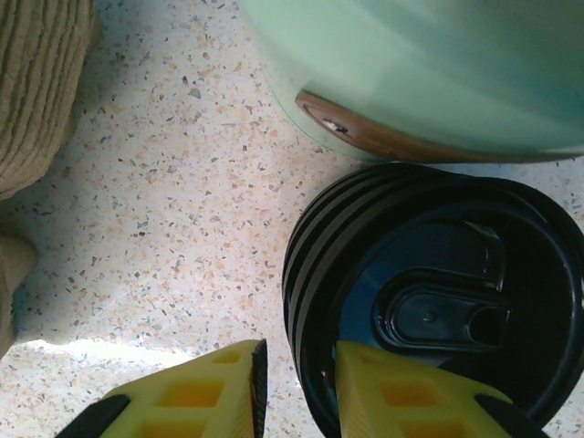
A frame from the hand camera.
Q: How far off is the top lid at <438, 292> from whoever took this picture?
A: 10.9 centimeters
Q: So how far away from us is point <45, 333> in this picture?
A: 17.7 centimeters
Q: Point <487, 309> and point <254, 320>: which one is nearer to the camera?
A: Point <487, 309>
